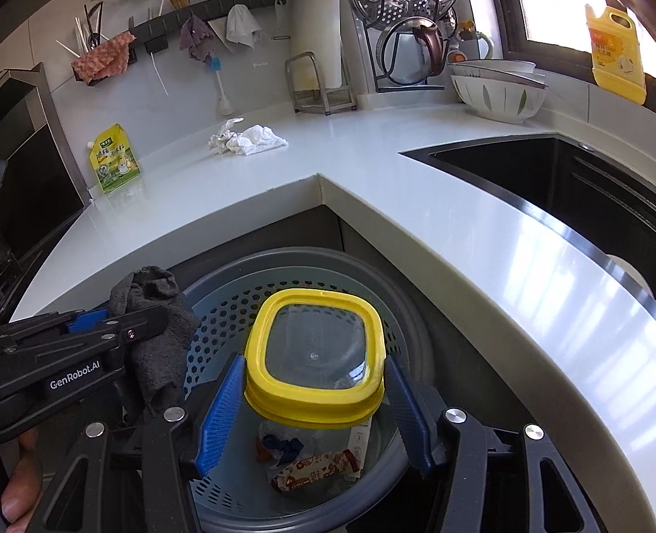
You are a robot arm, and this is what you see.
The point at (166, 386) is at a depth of 12.6 centimeters.
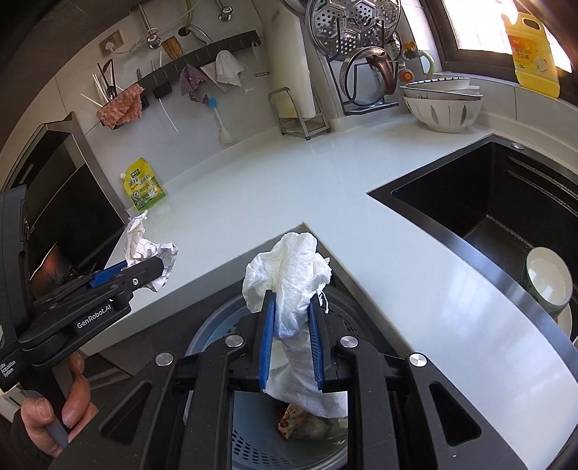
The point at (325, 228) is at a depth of 26.2 centimeters.
